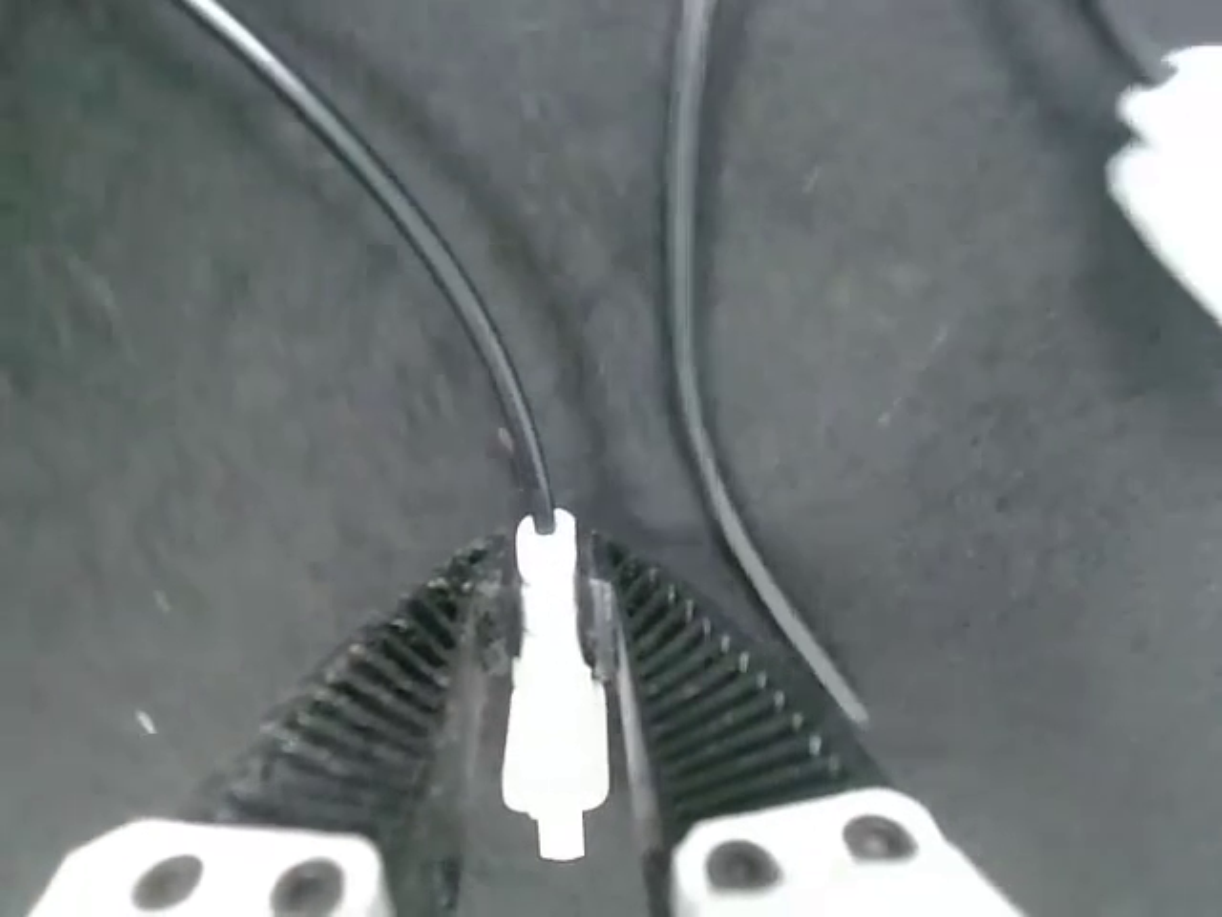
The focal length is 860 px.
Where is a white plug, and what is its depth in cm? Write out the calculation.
Pixel: (541, 717)
Edge pixels: (555, 530), (555, 858)
Size in pixels = 858 - 530 = 328 px
Physical size ≈ 4.4 cm
Depth = focal length * physical size / size in pixels = 860 * 4.4 / 328 = 11.5 cm
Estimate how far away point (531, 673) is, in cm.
11.9
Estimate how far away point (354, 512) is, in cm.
12.6
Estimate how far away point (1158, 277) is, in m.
0.124
